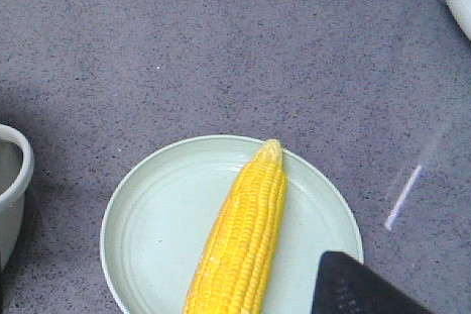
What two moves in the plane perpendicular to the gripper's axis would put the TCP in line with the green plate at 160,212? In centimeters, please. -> 0.3 to the left / 11.9 down
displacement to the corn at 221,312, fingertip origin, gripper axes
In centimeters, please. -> 3.6 to the right / 13.8 down / 16.5 forward
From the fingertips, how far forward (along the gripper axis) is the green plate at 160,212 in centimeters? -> 26.9
